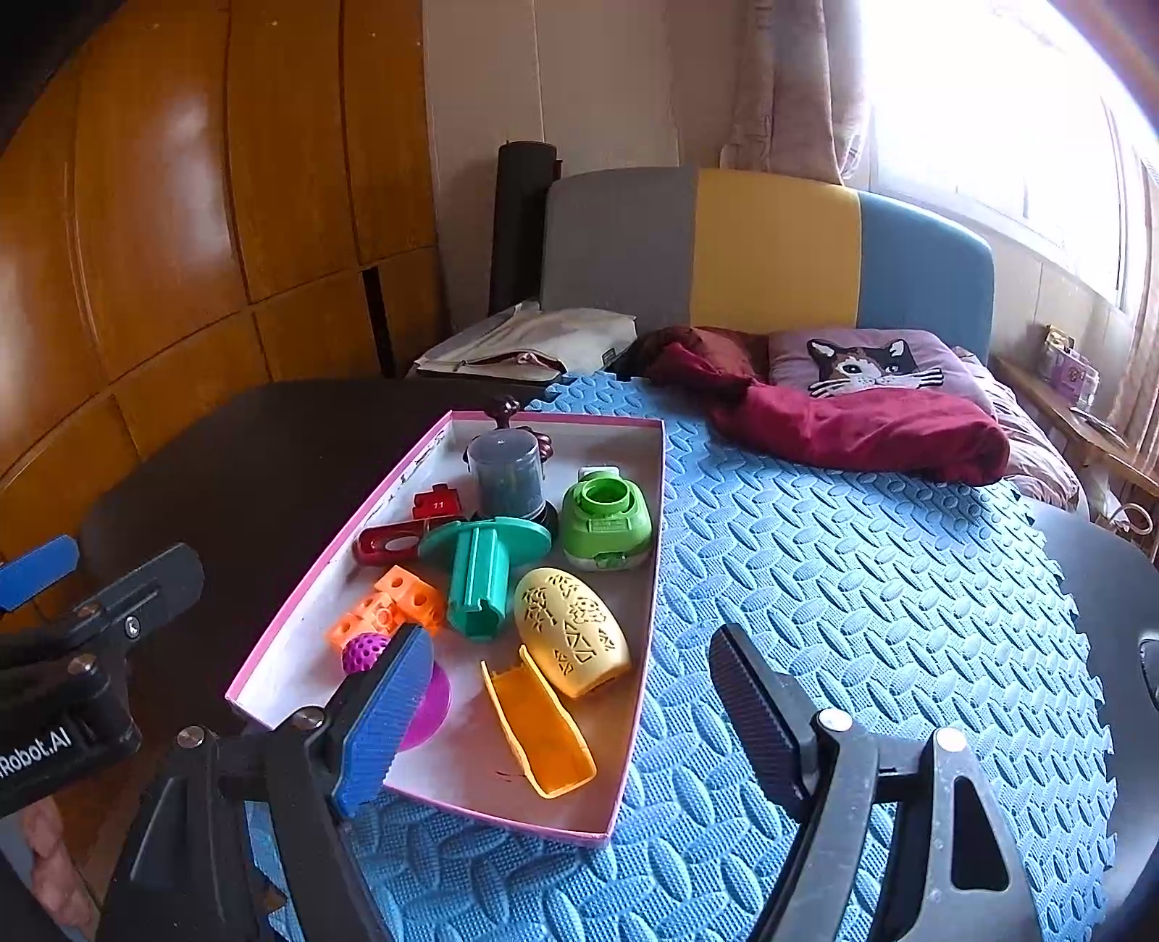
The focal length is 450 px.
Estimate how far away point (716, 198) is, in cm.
76.9
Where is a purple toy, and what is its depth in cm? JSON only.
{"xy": [363, 649], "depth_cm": 16.5}
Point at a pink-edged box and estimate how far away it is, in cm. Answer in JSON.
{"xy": [464, 770], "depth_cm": 16.4}
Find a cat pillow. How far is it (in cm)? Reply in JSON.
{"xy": [831, 361], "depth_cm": 66.2}
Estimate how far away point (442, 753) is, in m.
0.170
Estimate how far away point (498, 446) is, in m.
0.250
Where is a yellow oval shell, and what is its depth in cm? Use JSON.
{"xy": [573, 639], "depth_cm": 18.9}
